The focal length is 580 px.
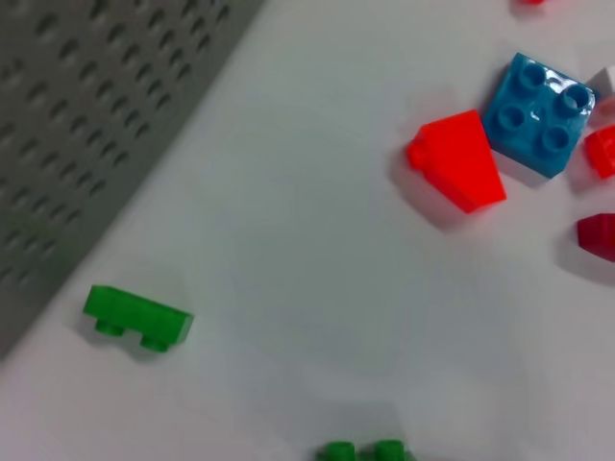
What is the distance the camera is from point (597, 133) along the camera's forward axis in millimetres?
196

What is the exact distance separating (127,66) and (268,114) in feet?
0.246

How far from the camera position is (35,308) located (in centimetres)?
18.5

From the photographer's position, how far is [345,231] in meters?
0.203

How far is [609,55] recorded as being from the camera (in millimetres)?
211

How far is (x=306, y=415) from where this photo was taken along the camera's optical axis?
196mm

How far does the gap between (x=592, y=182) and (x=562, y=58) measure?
46mm

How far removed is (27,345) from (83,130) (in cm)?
9.5

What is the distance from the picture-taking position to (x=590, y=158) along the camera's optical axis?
0.203m

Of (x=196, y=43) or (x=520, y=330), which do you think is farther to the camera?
(x=520, y=330)

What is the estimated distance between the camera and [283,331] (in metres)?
0.199

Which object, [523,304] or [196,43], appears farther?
[523,304]

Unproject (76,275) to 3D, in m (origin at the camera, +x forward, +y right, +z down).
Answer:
(0.202, -0.077, 0.014)

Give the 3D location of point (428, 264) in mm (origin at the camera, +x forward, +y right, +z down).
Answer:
(202, 44, 10)

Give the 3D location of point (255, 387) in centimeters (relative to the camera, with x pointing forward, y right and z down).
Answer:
(19.7, -1.6, 5.1)

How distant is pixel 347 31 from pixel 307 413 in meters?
0.135

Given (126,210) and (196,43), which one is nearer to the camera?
(196,43)

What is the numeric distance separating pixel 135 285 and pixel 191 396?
0.042m

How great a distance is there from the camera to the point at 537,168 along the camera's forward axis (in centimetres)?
20.2

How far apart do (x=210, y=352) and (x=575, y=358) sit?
122 mm

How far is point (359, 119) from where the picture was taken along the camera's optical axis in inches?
8.21
